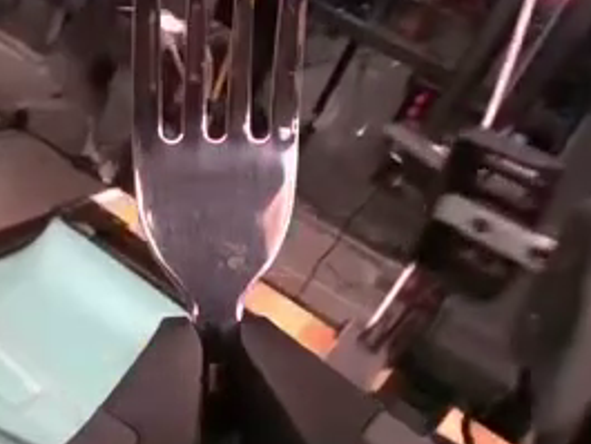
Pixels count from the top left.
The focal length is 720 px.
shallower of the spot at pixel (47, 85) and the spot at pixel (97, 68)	spot at pixel (97, 68)
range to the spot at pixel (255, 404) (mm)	86
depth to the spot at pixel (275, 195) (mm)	106
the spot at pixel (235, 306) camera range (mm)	104
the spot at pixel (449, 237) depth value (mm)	287
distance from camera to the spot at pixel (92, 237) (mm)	692
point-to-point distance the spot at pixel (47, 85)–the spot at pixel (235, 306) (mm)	3683
